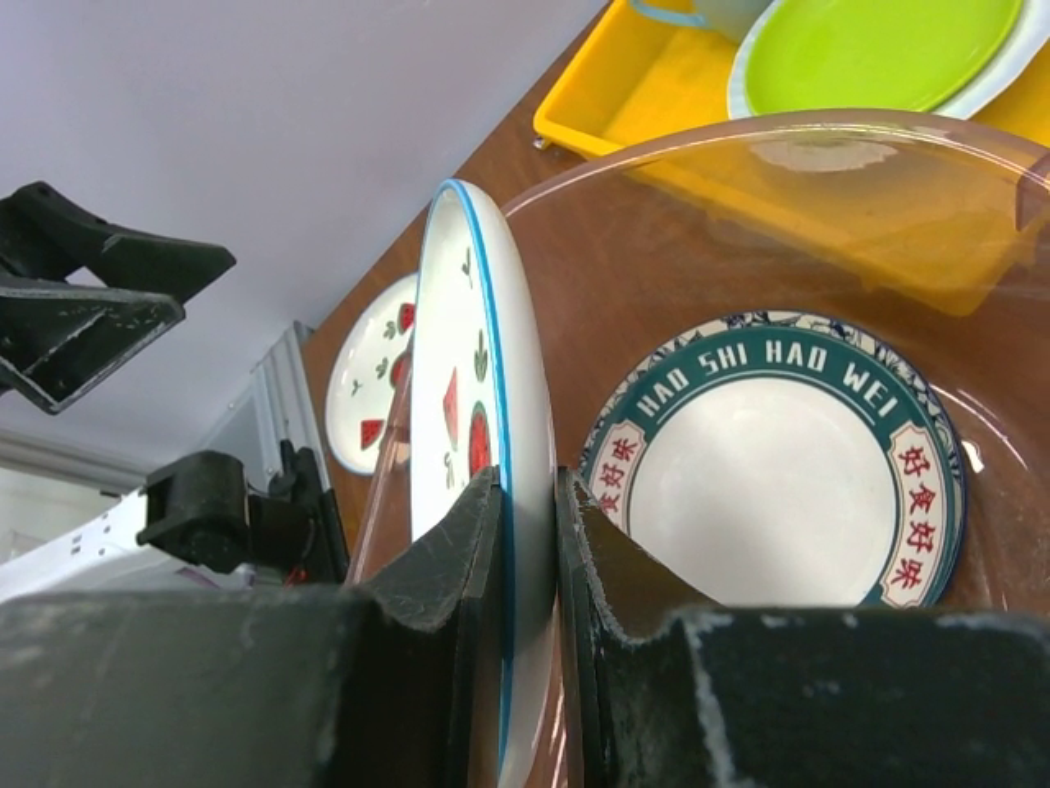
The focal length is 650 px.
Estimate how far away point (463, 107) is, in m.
0.68
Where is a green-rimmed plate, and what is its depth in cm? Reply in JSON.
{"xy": [826, 53], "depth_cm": 40.4}
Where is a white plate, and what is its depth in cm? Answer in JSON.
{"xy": [1014, 53], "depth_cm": 32.5}
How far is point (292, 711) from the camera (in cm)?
3.1
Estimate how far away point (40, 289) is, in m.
0.30
